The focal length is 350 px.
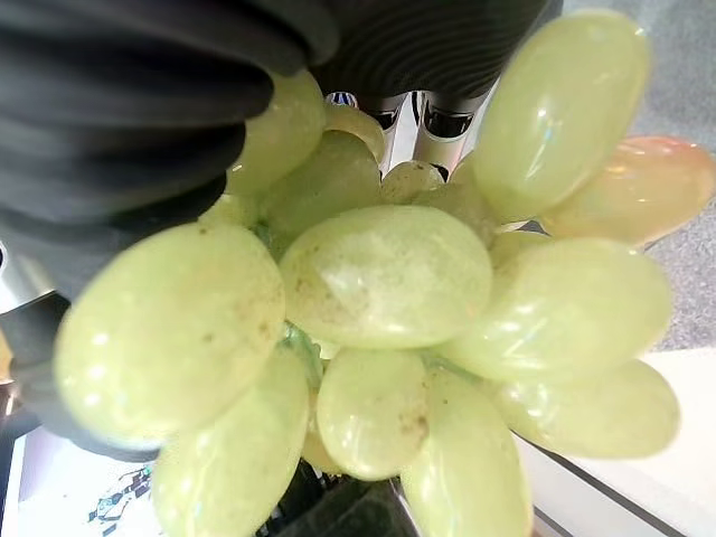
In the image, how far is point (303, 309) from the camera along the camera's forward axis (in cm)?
6.4

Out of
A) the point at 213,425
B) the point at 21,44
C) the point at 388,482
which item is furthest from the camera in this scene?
the point at 388,482

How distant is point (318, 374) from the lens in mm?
74

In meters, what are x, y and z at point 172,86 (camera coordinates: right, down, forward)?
(-0.023, -0.028, 0.049)

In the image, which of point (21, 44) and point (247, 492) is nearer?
point (21, 44)

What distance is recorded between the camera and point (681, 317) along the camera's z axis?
2.512ft

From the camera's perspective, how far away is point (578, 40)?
4.9 centimetres

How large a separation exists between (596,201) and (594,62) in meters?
0.023

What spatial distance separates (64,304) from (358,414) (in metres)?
0.073

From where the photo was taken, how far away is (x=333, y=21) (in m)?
0.055

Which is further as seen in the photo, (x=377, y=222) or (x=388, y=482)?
(x=388, y=482)

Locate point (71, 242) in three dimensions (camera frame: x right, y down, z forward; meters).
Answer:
(-0.041, -0.007, 0.054)

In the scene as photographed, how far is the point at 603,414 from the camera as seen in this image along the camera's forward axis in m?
0.064

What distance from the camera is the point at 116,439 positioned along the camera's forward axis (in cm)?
5.1

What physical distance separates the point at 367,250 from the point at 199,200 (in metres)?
0.031

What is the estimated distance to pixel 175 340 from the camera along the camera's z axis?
4.9 centimetres

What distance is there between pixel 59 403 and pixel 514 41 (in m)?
0.125
